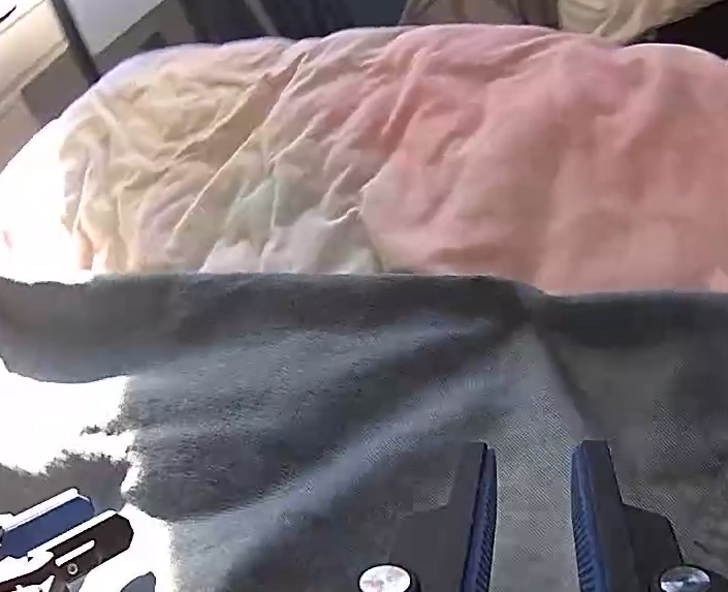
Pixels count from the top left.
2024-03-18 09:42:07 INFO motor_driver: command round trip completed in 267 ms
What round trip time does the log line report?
The log line reports a round trip time of 267 ms.
Is the spot at pixel (102, 353) nearer than 30 centimeters to the camera or not?
No.
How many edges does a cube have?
A cube has 12 edges.
Between the spot at pixel (411, 501) and the spot at pixel (479, 316), which is at greater depth?
spot at pixel (479, 316)
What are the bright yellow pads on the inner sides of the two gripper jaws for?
The pads on the inner sides of the jaws are blue, not yellow, and they look like ridged surfaces for gripping.
what's the gap in depth from the spot at pixel (509, 355) to the pink duvet at (616, 151)
In cm, please. Digits only.
5.7
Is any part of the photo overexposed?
Yes, areas along the left side are so bright that they are washed out to white.
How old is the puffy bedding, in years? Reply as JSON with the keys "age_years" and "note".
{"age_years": null, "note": "The age of the bedding can't be told from a photo."}
